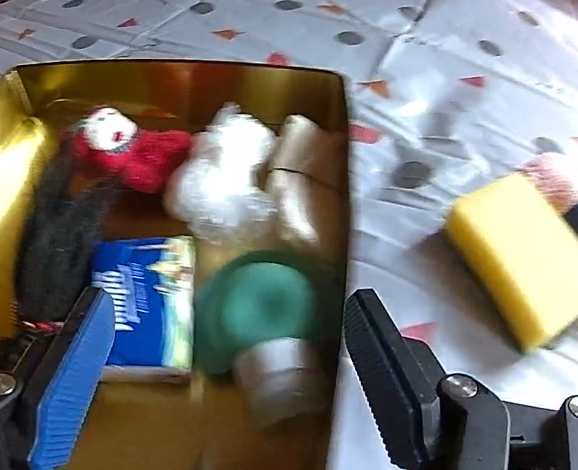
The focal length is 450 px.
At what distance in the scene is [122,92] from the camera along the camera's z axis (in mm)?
325

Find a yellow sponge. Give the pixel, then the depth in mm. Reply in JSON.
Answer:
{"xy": [522, 266], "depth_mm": 233}

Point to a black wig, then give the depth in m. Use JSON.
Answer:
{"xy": [55, 244], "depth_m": 0.213}

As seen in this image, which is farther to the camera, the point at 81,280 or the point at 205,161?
the point at 205,161

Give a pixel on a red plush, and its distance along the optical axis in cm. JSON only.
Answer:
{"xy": [137, 150], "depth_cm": 27.4}

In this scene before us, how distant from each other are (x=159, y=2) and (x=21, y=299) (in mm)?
427

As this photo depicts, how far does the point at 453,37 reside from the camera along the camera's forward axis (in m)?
0.46

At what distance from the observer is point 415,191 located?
30.2cm

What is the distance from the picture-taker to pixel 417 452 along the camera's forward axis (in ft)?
0.25

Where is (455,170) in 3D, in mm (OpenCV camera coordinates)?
(124, -44, 314)

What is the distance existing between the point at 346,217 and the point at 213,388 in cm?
10.9

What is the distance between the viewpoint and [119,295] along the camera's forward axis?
0.688 feet

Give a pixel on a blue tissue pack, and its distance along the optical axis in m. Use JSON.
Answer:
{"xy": [151, 302], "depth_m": 0.209}

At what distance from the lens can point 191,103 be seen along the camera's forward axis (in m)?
0.33

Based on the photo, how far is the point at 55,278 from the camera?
0.682 ft

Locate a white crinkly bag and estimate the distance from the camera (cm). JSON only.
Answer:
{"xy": [224, 178], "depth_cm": 24.9}

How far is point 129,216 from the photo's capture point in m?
0.28

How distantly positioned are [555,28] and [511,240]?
1.484ft

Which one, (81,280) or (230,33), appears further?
(230,33)

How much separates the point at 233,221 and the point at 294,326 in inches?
2.80

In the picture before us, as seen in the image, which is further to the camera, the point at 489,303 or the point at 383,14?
the point at 383,14

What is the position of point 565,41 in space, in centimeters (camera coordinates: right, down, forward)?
(39.1, -24.4, 48.7)
